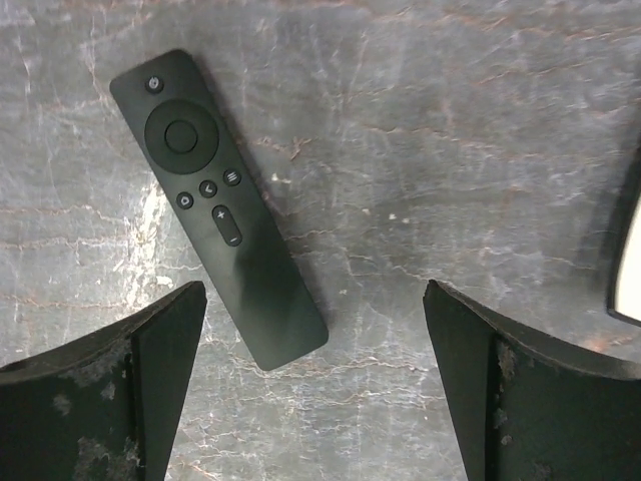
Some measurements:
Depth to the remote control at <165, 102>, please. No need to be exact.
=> 7 inches
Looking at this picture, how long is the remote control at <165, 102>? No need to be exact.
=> 6 inches
